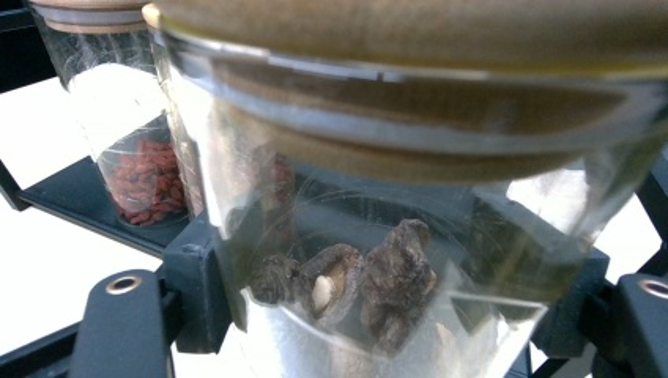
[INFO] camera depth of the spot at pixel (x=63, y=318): 210 mm
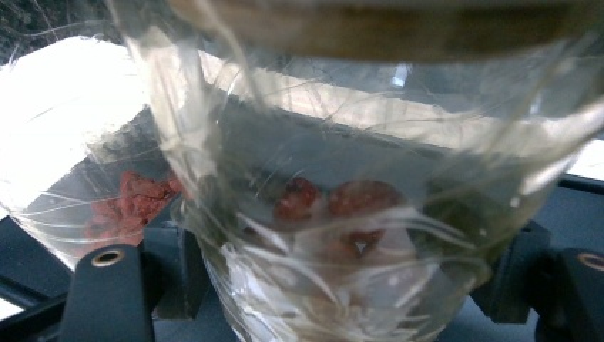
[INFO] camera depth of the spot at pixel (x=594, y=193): 206 mm
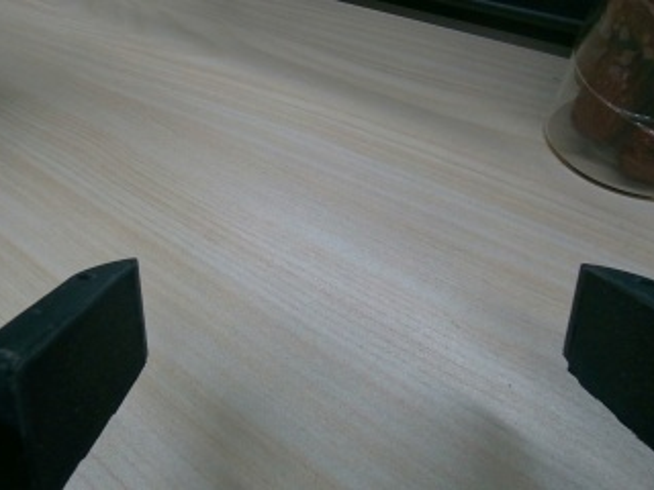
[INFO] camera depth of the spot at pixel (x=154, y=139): 182 mm
